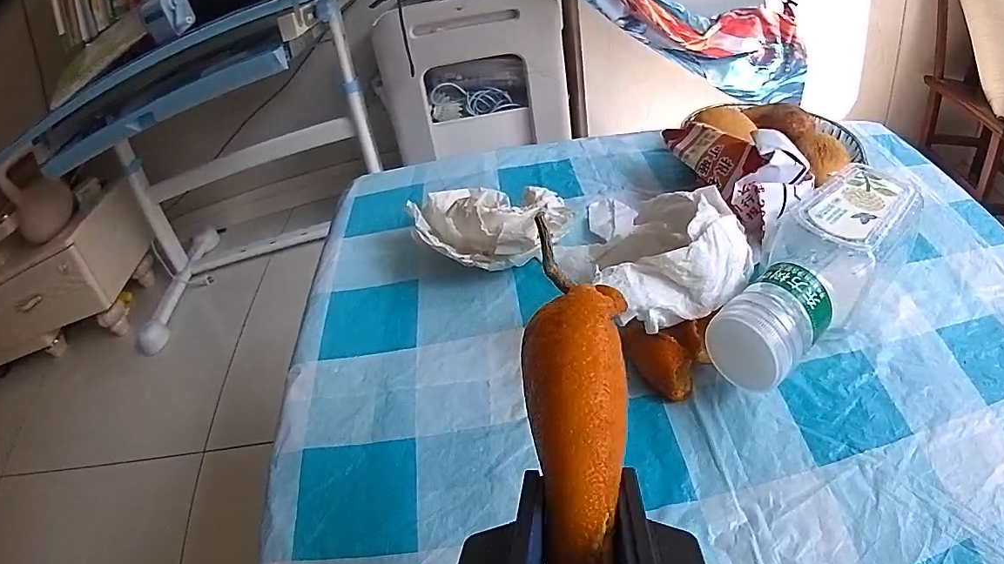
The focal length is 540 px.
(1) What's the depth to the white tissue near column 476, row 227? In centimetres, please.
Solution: 27.9 centimetres
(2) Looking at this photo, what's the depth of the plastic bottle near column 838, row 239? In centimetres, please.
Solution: 22.0 centimetres
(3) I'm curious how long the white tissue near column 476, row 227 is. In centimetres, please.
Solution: 8.8 centimetres
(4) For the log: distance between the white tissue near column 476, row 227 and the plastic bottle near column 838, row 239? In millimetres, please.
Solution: 183 millimetres
